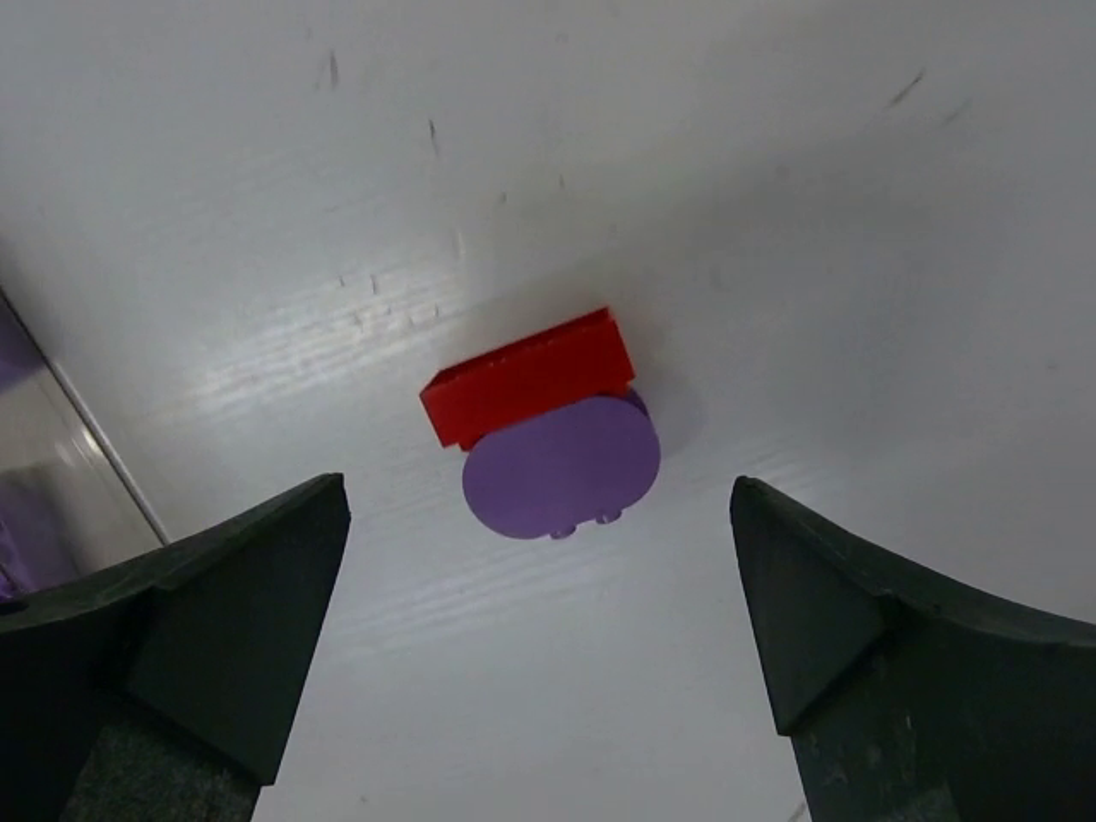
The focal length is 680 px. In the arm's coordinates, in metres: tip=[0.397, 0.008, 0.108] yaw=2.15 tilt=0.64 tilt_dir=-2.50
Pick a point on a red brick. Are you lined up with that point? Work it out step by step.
Red brick: at (526, 375)
Spot straight below the gripper: (554, 425)
Gap right in the image ≈ -0.009 m
Gap up in the image ≈ 0.015 m
Image right, in the arm's axes = (cos(yaw), sin(yaw)) = (cos(2.15), sin(2.15)) = (-0.547, 0.837)
Image up, in the arm's axes = (-sin(yaw), cos(yaw)) = (-0.837, -0.547)
Move = gap right × image right + gap up × image up = -0.009 × (-0.547, 0.837) + 0.015 × (-0.837, -0.547) = (-0.008, -0.016) m
Goal = tip + move = (0.397, 0.008) + (-0.008, -0.016) = (0.389, -0.008) m
Distance to move = √((-0.008)² + (-0.016)²) = 0.018 m
Lined up (within 0.02 m)? 0.018 < 0.02, so yes
